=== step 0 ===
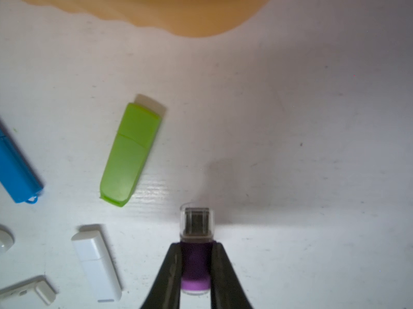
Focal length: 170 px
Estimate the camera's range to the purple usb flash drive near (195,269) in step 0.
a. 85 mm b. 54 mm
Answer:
a. 85 mm
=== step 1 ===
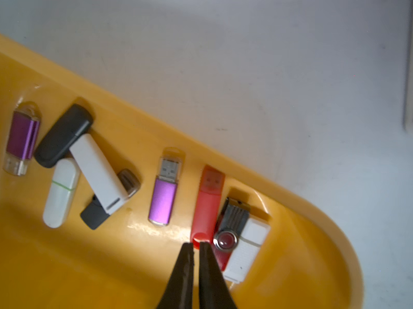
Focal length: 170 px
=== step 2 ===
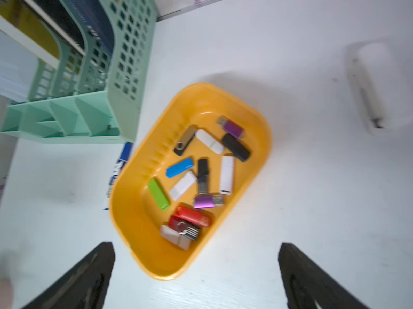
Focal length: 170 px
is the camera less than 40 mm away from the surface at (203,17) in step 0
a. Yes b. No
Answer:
b. No
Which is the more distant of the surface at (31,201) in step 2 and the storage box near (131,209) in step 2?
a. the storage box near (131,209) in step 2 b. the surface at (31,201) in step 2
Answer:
b. the surface at (31,201) in step 2
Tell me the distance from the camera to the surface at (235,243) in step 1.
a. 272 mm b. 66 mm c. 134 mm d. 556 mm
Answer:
c. 134 mm
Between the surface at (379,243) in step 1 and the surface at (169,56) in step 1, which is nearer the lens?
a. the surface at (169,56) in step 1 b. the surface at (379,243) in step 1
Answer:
a. the surface at (169,56) in step 1
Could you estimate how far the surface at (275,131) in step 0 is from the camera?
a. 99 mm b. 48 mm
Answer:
a. 99 mm
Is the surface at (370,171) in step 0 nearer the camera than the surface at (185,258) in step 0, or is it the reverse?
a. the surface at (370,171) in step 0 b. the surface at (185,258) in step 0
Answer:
b. the surface at (185,258) in step 0
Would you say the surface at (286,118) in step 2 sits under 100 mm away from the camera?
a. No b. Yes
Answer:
a. No
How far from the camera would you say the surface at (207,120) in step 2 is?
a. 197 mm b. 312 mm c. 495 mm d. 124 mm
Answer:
b. 312 mm
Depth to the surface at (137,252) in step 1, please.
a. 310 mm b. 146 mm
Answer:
b. 146 mm
